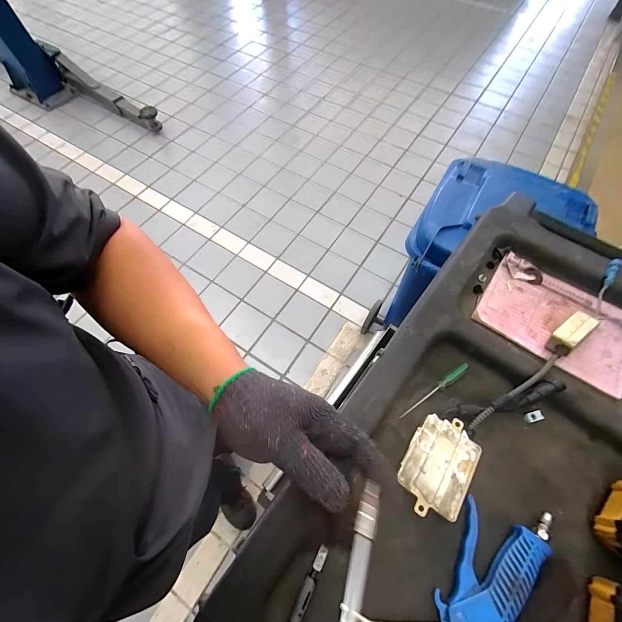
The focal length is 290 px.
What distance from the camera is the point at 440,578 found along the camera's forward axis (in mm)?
308

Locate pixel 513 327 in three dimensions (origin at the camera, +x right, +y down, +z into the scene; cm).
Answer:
(30.1, 2.4, 43.5)

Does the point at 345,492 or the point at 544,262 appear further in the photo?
the point at 544,262

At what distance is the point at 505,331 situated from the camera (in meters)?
0.43

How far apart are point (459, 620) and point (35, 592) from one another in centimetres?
35.6

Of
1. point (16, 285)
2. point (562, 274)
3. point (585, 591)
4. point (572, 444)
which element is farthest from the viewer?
point (562, 274)

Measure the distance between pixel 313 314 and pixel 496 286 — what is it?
1088mm

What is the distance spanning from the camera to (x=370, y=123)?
88.36 inches

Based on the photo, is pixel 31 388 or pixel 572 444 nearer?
pixel 31 388

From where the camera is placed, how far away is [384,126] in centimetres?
212.1

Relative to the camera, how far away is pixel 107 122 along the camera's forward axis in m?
2.11

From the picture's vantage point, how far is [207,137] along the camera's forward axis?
2.17 meters

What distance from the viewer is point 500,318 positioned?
440 mm

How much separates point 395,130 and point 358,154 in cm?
41.0

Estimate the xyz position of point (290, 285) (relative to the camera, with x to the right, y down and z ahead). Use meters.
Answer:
(-0.111, -0.139, 1.589)

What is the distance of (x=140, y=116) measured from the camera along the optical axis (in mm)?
2052

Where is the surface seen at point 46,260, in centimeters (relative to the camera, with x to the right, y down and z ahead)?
(-19.7, -3.8, 21.8)

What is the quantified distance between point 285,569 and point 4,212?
1.277ft

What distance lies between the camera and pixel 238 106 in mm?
2274

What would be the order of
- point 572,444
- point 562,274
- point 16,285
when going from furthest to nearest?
point 562,274 → point 572,444 → point 16,285

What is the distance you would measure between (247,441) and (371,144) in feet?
7.54

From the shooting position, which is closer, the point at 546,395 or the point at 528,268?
the point at 546,395

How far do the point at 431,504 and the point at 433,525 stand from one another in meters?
0.04
